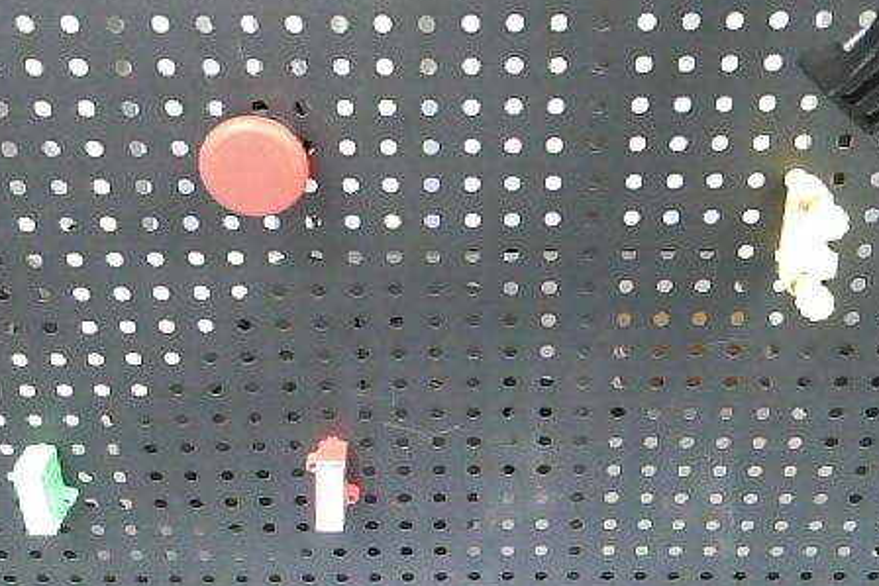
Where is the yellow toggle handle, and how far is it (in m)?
(817, 218), 0.344 m
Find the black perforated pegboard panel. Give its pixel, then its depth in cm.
(409, 267), 39.2 cm
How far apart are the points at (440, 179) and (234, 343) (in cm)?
11.4
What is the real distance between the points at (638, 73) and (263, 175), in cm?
14.1
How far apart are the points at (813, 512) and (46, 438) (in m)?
0.35
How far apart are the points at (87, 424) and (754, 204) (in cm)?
30.0
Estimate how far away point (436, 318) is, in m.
0.40
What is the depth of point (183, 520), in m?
0.45
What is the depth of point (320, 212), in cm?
37.9
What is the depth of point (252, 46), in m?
0.35
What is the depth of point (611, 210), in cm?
38.1
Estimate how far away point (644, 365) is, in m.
0.41
